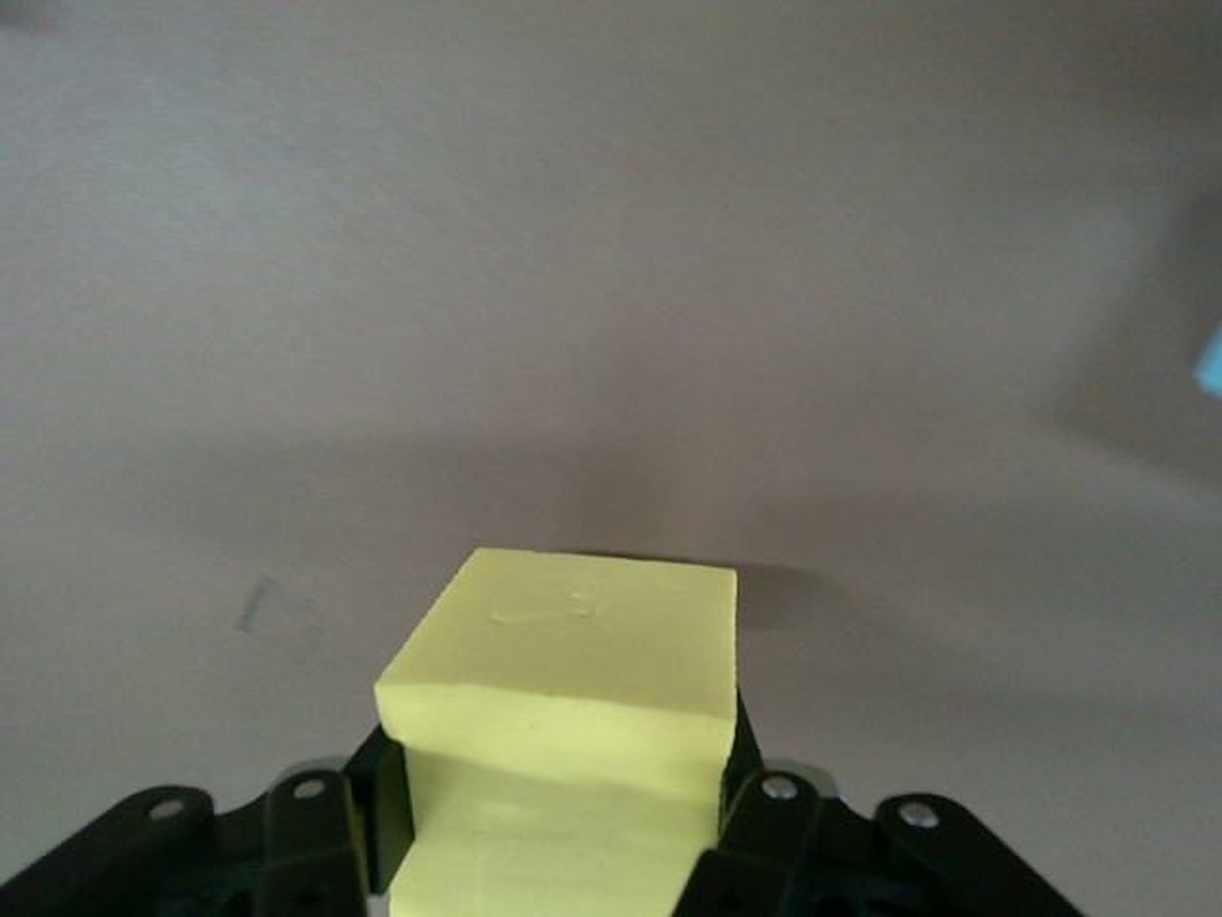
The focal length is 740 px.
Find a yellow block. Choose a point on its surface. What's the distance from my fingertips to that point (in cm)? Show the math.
Where the fingertips would meet: pixel (570, 746), depth ≈ 16.4 cm
Yellow block: pixel (558, 698), depth ≈ 11.9 cm
Forward = object depth - fingertip depth = 11.9 - 16.4 = -4.5 cm
Right of the fingertips ≈ 0.1 cm
Down from the fingertips ≈ -2.5 cm
Distance = √(forward² + right² + down²) = √((-4.5)² + 0.1² + (-2.5)²) = 5.1 cm
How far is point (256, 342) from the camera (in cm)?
21.0
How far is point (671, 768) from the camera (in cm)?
12.2
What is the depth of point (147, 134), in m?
0.203
